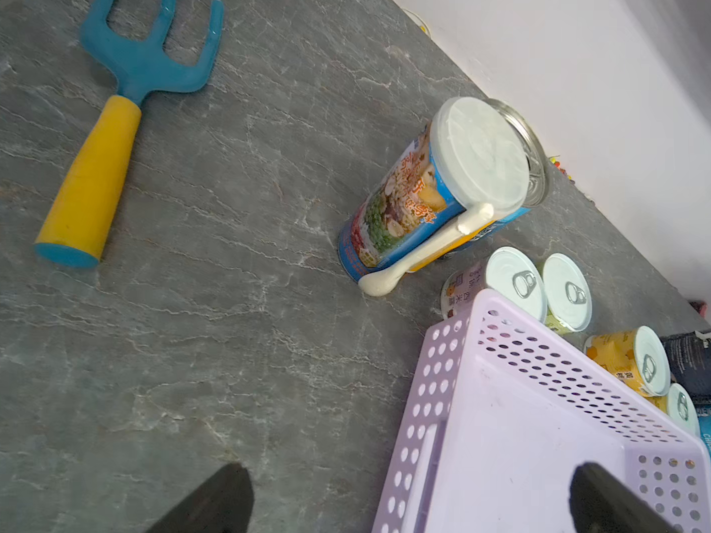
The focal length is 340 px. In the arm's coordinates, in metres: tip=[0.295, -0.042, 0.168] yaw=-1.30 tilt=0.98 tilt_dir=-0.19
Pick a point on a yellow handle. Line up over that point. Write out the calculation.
Yellow handle: at (102, 150)
Going straight down, the gripper lands at: (272, 451)
Gap right in the picture: about -0.120 m
Gap up in the picture: about 0.154 m
Picture right, in the arm's axes = (cos(yaw), sin(yaw)) = (cos(-1.30), sin(-1.30)) = (0.267, -0.964)
Picture up, in the arm's axes = (-sin(yaw), cos(yaw)) = (0.964, 0.267)
Move = gap right * picture right + gap up * picture up = -0.120 * (0.267, -0.964) + 0.154 * (0.964, 0.267) = (0.116, 0.157) m
Target = tip + move = (0.295, -0.042) + (0.116, 0.157) = (0.411, 0.115) m
Distance to move = sqrt(0.116^2 + 0.157^2) = 0.195 m
Lined up already (within 0.02 m)? 0.195 >= 0.02, so no
